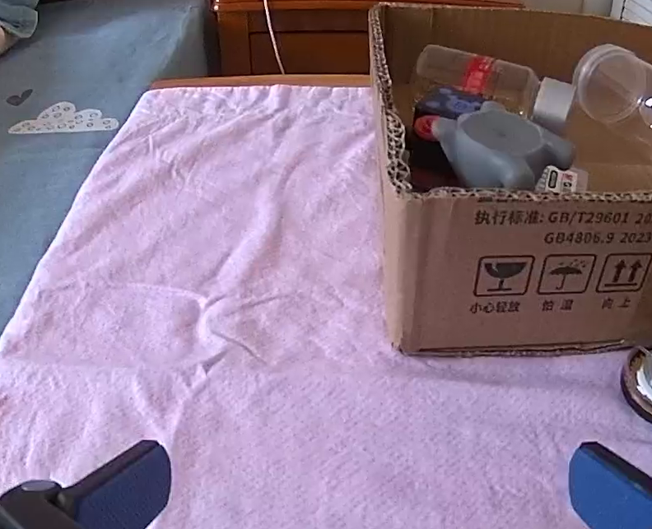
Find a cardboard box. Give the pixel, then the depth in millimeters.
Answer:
[624,260], 202 millimeters

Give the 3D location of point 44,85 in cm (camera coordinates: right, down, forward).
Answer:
(-34.4, -22.0, 66.9)

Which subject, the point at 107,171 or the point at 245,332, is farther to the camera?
the point at 107,171

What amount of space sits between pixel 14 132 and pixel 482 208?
1.840 ft

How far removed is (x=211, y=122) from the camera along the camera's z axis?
391 millimetres

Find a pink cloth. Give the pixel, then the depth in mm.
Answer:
(253, 325), 251 mm

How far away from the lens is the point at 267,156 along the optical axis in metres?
0.35

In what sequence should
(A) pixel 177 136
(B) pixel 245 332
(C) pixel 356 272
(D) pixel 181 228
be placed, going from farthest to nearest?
(A) pixel 177 136, (D) pixel 181 228, (C) pixel 356 272, (B) pixel 245 332

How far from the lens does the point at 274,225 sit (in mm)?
303

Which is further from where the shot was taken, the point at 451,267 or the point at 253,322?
the point at 253,322

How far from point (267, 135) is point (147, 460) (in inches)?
10.99

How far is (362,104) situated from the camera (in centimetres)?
40.7

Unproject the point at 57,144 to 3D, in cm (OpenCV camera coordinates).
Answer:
(-26.6, -12.0, 55.8)

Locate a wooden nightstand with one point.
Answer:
[360,3]

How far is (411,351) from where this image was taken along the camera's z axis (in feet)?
0.77

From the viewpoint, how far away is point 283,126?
0.38 meters

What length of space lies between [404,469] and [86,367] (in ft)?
0.43

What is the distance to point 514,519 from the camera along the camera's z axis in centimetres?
18.1

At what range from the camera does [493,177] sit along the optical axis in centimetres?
19.5

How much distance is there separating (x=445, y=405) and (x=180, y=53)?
68.6 centimetres
